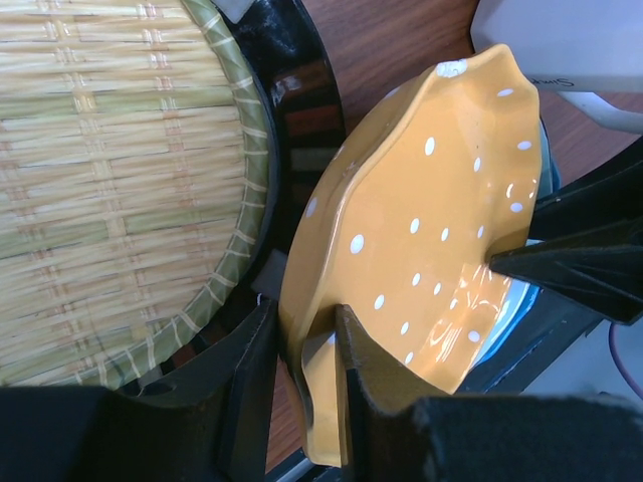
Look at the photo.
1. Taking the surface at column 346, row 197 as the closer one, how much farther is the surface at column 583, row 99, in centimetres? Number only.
11.9
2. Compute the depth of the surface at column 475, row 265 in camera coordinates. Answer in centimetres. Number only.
24.5
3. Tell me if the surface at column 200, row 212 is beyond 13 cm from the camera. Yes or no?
yes
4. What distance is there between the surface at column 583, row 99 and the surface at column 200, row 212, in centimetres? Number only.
24.5
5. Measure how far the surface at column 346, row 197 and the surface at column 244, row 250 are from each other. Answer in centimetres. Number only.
6.1
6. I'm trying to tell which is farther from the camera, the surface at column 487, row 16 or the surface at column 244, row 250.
surface at column 487, row 16
